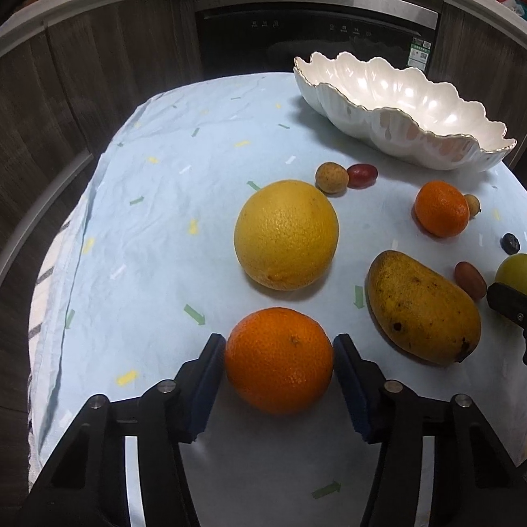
Operator: To set a cup at the far left of the pair in the image, next to which object should it go, the lemon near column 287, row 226 or the mango?
Robot: the lemon
Operator: Which side of the image has the mango in it, left or right?
Robot: right
Operator: After a pan to centre the white scalloped bowl near column 418, row 110 that goes twice as far as needed, on which side of centre does the white scalloped bowl near column 418, row 110 end up, right or left?
Robot: left
